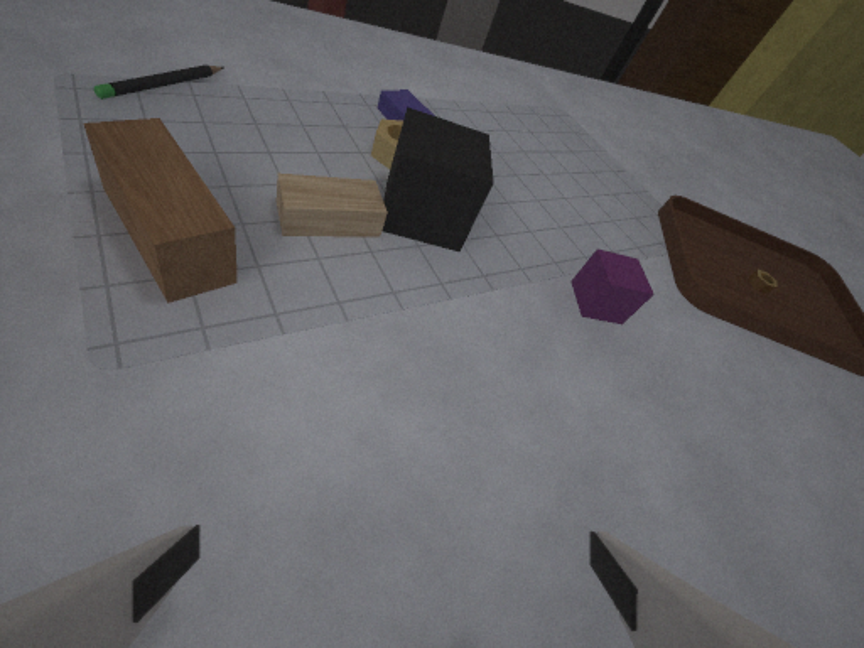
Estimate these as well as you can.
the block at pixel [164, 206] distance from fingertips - 18.0 cm
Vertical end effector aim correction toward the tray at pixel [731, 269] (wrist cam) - up
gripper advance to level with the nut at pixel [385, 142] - 21.6 cm
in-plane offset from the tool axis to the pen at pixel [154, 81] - left 18.7 cm, up 22.8 cm
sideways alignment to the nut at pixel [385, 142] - left 2.6 cm
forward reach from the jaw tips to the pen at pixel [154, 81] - 19.3 cm
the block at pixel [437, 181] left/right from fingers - right 1.3 cm
